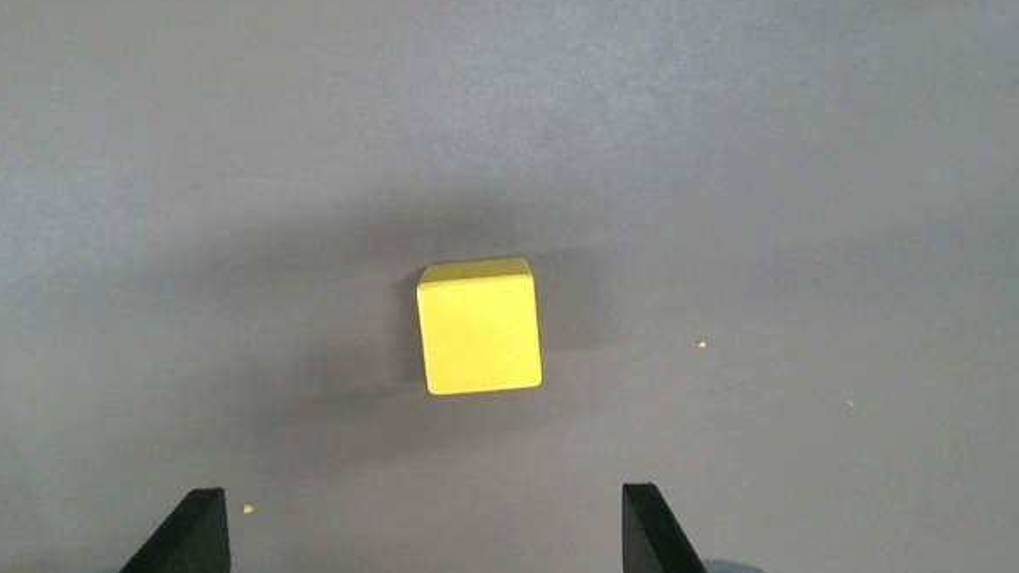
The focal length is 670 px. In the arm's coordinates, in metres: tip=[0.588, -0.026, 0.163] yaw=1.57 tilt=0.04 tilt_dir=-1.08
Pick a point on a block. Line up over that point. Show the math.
Block: pixel (478, 328)
Spot straight below the gripper: (451, 356)
Gap right in the image ≈ 0.011 m
Gap up in the image ≈ 0.012 m
Image right, in the arm's axes = (cos(yaw), sin(yaw)) = (cos(1.57), sin(1.57)) = (0.001, 1.000)
Image up, in the arm's axes = (-sin(yaw), cos(yaw)) = (-1.000, 0.001)
Move = gap right × image right + gap up × image up = 0.011 × (0.001, 1.000) + 0.012 × (-1.000, 0.001) = (-0.012, 0.011) m
Goal = tip + move = (0.588, -0.026) + (-0.012, 0.011) = (0.576, -0.015) m
Length of the move = √((-0.012)² + 0.011²) = 0.016 m
Lined up before the move (within 0.02 m)? 0.016 < 0.02, so yes
